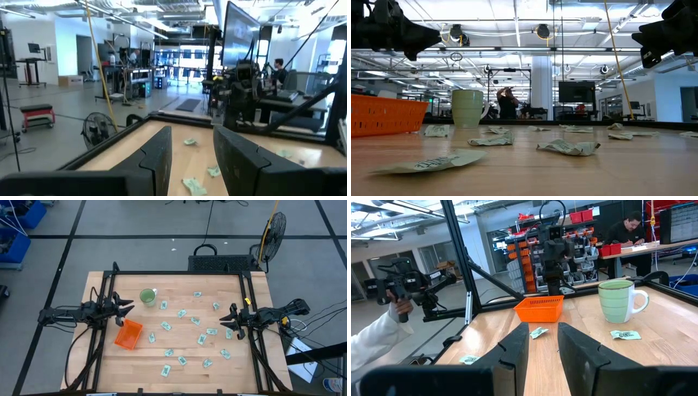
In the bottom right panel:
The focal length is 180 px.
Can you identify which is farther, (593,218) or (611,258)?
(593,218)

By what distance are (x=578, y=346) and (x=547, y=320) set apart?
0.495 meters

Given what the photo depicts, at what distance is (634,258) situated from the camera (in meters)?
2.314

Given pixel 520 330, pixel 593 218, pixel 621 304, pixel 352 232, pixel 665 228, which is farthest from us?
pixel 352 232

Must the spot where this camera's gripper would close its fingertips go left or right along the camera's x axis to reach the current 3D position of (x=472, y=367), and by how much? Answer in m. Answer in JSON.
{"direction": "left", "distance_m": 0.021}

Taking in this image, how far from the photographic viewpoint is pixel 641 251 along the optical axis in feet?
6.558

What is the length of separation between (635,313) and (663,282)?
367mm

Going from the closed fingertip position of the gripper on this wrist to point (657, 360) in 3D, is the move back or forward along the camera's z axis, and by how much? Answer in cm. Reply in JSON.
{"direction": "forward", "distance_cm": 21.2}

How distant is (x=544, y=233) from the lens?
0.616 meters

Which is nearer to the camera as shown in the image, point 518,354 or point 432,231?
point 518,354

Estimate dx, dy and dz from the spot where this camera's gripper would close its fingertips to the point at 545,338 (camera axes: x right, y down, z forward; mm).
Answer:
(44, 87, 370)

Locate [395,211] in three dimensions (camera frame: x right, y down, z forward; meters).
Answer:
(-2.969, -1.992, 3.984)

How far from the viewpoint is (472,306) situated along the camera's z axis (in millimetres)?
784

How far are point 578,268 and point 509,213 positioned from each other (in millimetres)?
3217

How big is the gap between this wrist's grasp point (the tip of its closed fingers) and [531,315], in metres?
0.471

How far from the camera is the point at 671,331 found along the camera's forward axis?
1.293 ft

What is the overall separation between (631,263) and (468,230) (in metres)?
4.086

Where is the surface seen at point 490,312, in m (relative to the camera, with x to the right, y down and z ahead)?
(-0.156, 0.062, 0.778)

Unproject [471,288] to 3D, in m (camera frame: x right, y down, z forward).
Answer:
(-0.236, -0.046, 0.765)

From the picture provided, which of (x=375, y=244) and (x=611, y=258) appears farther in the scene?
(x=375, y=244)

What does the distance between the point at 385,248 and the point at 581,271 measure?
516.9cm

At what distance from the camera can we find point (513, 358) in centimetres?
6.3

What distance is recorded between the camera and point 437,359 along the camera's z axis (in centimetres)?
48.4

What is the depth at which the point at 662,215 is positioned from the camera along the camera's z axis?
6.584 ft

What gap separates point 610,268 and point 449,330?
2.656 metres

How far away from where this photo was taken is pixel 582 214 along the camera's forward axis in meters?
2.061

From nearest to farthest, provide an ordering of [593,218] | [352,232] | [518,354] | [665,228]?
1. [518,354]
2. [665,228]
3. [593,218]
4. [352,232]
